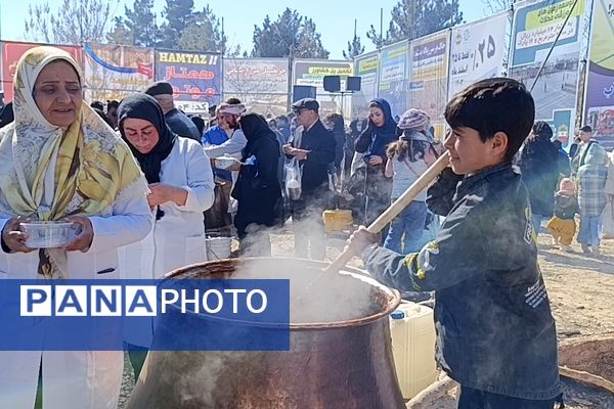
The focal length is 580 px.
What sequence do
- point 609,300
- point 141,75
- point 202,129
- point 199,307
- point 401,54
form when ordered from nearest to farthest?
1. point 199,307
2. point 609,300
3. point 202,129
4. point 401,54
5. point 141,75

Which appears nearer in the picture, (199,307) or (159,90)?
(199,307)

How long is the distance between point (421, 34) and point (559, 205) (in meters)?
46.8

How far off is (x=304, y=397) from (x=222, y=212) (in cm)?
481

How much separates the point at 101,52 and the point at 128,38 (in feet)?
123

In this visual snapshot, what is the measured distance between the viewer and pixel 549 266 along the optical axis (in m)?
7.41

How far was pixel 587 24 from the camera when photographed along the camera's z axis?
34.2 feet

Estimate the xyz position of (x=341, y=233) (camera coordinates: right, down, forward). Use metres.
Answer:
(0.52, 0.44, 8.77)

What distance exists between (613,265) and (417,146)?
3.87m

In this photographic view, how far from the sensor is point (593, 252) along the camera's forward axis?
8.37 meters

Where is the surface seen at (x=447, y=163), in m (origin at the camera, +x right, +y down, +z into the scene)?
(0.51, -0.15, 2.09)

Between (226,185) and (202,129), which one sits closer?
(226,185)

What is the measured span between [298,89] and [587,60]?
11593 millimetres

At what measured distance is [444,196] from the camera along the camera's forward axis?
7.47 feet

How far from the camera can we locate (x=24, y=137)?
216cm

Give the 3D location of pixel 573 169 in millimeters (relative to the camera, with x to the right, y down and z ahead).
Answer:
(4529, -600, 9805)

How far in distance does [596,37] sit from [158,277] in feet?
32.3

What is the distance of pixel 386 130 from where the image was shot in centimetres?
681

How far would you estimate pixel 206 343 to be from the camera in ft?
5.09

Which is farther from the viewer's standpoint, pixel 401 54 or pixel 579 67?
pixel 401 54

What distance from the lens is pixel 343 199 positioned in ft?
31.4

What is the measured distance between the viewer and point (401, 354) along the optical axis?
3.54 meters

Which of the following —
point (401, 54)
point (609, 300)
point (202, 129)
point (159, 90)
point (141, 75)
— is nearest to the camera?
point (159, 90)
